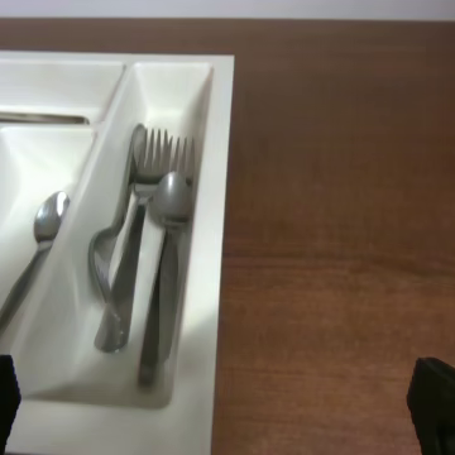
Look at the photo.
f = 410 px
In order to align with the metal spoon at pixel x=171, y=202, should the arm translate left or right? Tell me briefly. Left.
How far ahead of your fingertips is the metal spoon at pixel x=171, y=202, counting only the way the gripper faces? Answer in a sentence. I'd say 204 mm.
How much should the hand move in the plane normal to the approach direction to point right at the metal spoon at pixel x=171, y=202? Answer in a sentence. The alignment correction needed for the metal spoon at pixel x=171, y=202 in the gripper's frame is 28 mm to the left and 37 mm down.
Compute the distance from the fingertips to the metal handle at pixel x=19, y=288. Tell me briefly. About 214 mm from the metal handle at pixel x=19, y=288.
